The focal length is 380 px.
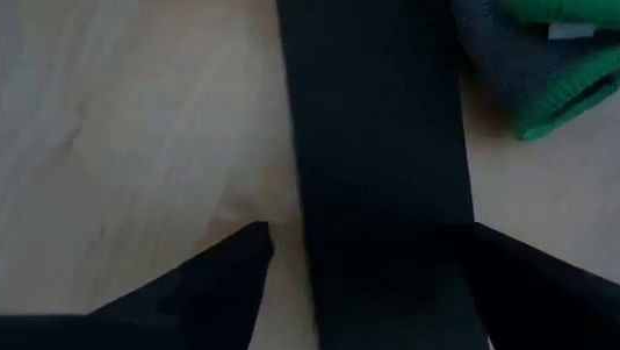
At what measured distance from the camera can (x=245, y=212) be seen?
119mm

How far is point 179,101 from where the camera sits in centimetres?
11.8

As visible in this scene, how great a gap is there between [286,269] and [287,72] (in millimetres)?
62

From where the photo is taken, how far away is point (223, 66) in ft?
0.390

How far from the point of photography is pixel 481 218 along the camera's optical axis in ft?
0.414

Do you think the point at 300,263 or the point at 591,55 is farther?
the point at 300,263

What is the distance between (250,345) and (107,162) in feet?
0.234

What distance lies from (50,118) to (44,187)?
0.068 ft

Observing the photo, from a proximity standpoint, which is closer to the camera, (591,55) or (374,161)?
(591,55)

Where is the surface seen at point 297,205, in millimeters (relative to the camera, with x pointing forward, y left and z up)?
(121, 4, -10)

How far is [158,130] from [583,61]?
0.120 m

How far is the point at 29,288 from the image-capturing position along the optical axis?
114 mm

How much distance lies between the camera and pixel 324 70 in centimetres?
11.9

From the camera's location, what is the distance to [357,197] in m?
0.120

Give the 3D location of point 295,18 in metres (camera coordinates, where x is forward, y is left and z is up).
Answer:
(0.119, 0.004, 0.049)

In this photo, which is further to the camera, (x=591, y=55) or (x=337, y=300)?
(x=337, y=300)

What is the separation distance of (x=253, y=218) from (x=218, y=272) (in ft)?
0.148

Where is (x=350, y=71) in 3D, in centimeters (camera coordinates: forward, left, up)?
(12.0, -1.3, 3.3)

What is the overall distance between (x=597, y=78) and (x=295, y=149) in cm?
8.6

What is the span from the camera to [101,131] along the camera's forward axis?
0.379 feet

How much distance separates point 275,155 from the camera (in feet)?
0.394
